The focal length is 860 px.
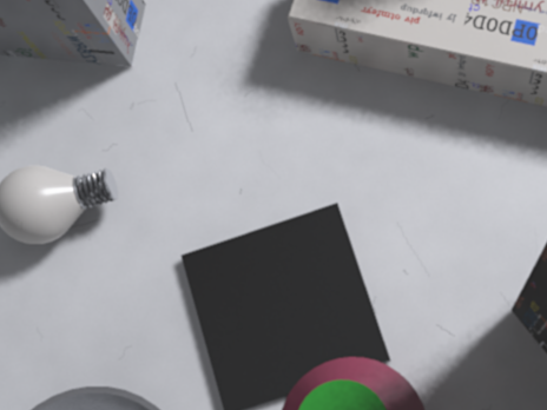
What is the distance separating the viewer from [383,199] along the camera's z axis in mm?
427

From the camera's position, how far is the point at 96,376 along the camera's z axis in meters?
0.42

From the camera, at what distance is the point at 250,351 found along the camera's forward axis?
16.13 inches

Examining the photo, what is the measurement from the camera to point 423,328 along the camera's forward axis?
1.328 ft

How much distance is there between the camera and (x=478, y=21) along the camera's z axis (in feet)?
1.34

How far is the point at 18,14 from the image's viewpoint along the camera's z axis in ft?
1.43
